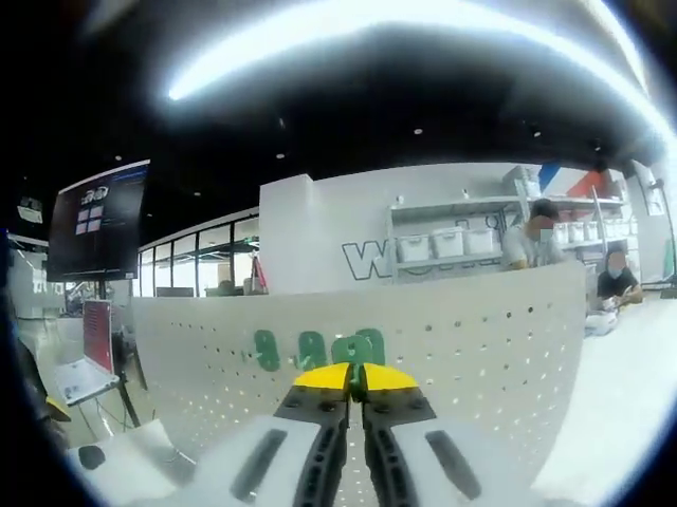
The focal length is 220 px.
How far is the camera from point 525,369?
15.0 cm

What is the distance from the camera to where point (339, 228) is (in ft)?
9.388

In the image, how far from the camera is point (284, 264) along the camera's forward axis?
2.756 m

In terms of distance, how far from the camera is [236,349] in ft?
0.687

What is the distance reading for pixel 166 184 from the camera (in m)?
2.380

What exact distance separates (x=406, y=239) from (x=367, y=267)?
837mm

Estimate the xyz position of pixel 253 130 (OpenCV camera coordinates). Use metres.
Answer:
(-1.068, -1.398, 1.960)

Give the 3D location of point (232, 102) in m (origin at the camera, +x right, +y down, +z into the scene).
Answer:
(-1.136, -1.486, 1.506)

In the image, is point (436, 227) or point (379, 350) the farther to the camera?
point (436, 227)

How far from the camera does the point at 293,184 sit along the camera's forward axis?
286.8 centimetres

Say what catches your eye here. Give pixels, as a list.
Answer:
- green hook (367, 344)

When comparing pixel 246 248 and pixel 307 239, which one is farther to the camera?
pixel 246 248

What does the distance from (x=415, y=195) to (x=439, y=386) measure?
2.792 m

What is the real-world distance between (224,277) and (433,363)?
439.9 cm

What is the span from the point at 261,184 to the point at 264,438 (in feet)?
11.460

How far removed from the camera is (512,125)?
1.838 meters

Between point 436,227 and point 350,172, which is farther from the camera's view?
point 350,172

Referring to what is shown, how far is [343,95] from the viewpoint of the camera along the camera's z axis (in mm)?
1696
